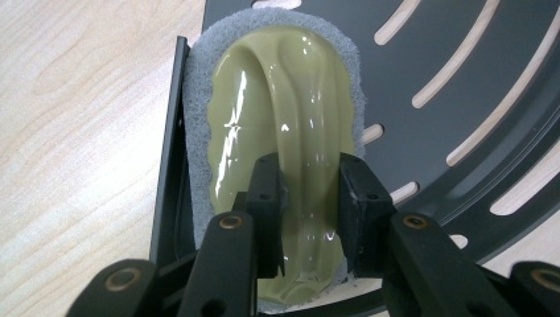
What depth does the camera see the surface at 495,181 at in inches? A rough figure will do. about 7 inches
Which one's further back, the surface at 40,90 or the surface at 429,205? the surface at 429,205
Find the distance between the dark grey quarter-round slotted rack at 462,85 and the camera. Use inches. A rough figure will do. about 6 inches
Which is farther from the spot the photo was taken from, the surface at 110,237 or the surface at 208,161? the surface at 110,237
